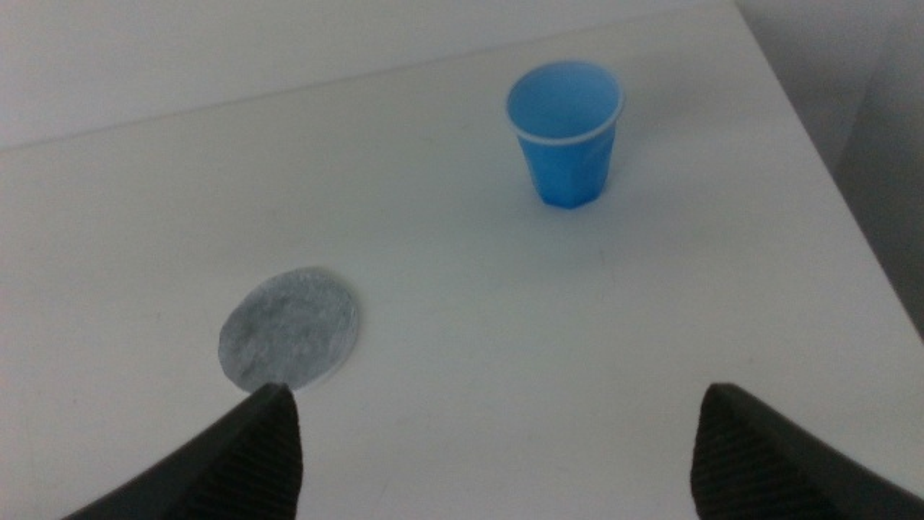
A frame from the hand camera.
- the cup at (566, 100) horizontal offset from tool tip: Right 0.058 m.
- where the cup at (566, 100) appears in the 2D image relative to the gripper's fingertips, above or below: Above.
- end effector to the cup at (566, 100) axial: 0.318 m.
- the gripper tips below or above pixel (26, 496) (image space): Above.
